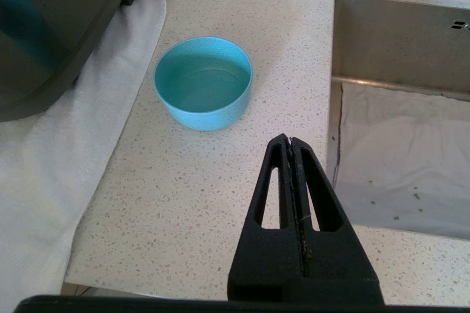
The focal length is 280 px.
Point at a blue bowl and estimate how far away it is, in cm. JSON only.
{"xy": [203, 83], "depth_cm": 35.2}
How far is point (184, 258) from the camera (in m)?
0.284
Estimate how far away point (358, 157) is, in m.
0.541
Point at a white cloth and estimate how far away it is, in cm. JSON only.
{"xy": [39, 174], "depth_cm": 31.2}
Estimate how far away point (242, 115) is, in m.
0.350
